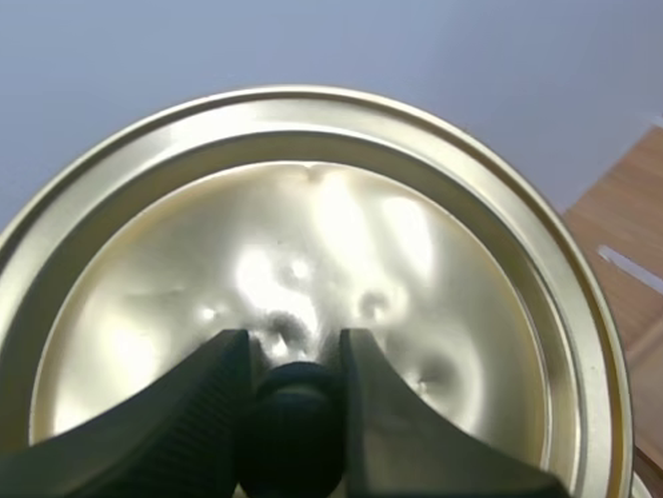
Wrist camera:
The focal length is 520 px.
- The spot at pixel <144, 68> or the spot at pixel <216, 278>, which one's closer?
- the spot at pixel <216, 278>
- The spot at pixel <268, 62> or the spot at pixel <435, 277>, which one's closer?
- the spot at pixel <435, 277>
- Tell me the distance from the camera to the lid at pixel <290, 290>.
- around 144 mm
